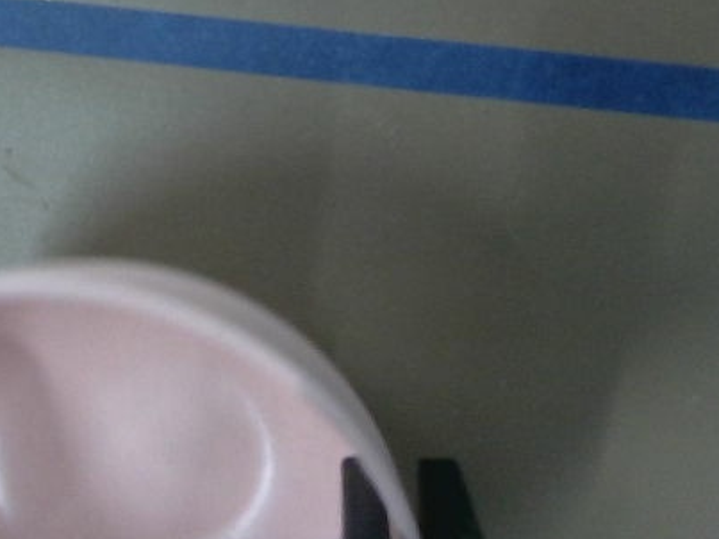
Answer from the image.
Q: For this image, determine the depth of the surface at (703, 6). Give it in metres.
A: 0.147 metres
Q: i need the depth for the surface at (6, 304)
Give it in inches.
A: 6.7 inches
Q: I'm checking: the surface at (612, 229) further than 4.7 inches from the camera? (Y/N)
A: Y
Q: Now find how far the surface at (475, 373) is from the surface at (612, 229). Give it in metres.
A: 0.042 metres
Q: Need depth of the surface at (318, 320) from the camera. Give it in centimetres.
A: 17.8 centimetres
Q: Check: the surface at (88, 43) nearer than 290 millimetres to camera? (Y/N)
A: Y
